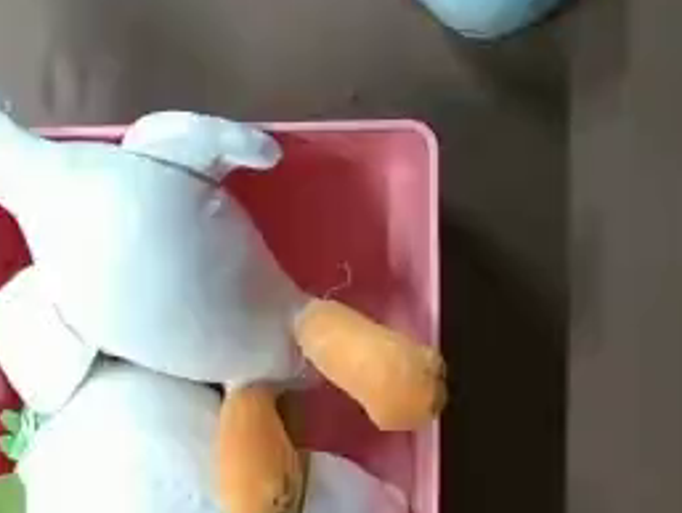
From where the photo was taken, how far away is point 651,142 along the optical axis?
600mm

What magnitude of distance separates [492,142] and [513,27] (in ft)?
0.212

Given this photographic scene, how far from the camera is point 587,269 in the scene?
0.599 m

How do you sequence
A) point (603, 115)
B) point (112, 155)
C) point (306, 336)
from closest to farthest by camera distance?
1. point (112, 155)
2. point (306, 336)
3. point (603, 115)

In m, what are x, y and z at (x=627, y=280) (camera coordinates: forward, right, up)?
(0.599, 0.165, -0.015)

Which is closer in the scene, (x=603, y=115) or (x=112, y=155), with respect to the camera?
(x=112, y=155)

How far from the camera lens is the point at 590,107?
1.969ft

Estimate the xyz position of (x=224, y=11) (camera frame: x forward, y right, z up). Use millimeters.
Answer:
(602, -66, 136)

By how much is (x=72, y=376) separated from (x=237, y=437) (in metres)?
0.093

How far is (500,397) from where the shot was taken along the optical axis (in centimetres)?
59.9

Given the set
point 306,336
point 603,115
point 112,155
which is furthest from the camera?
point 603,115

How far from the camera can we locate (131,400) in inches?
20.19

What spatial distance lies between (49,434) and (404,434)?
20.1 cm

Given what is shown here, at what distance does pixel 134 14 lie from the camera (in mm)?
603

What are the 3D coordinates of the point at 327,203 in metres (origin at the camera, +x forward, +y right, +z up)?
(0.592, -0.008, 0.029)

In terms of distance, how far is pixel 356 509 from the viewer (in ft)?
1.717

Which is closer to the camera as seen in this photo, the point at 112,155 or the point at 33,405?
the point at 112,155

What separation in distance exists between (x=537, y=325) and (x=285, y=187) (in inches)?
6.52

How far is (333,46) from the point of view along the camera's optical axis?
0.602 meters

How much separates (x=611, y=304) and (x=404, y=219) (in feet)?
0.428

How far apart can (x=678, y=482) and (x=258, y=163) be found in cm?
31.1

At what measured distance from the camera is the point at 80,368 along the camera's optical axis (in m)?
0.521

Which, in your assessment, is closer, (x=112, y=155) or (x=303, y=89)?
(x=112, y=155)
